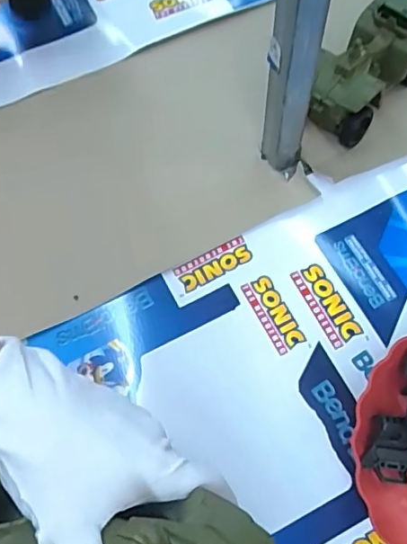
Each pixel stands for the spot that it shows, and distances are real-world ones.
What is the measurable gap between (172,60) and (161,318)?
0.337 m

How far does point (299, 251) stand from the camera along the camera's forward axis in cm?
55.4

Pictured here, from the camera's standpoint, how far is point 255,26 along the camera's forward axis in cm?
67.9

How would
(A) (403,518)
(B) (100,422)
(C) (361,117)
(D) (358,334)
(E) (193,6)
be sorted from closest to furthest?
(B) (100,422)
(A) (403,518)
(D) (358,334)
(C) (361,117)
(E) (193,6)

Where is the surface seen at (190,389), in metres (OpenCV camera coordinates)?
(-0.013, 0.111, 0.509)

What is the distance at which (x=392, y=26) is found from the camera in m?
0.582

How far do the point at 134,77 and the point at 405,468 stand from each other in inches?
20.93

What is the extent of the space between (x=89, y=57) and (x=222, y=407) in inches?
18.62

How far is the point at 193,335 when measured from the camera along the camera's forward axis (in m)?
0.526

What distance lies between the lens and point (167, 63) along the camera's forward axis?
68.4 cm

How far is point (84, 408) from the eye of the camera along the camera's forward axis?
25.9 cm

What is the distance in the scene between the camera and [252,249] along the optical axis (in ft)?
1.820

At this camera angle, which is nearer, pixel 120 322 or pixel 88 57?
pixel 120 322

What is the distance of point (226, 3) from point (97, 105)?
20.2cm

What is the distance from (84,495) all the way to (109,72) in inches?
21.60

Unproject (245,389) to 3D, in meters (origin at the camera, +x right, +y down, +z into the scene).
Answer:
(0.040, 0.111, 0.509)

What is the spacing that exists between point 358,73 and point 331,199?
4.90 inches

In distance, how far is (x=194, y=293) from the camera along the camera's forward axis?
21.37 inches

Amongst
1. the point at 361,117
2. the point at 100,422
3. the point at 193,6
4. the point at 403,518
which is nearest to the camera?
the point at 100,422

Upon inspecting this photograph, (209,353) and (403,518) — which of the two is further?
(209,353)

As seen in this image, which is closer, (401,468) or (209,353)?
(401,468)

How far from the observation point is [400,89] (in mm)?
637

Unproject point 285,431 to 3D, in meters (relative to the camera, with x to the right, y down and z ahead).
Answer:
(0.075, 0.146, 0.491)
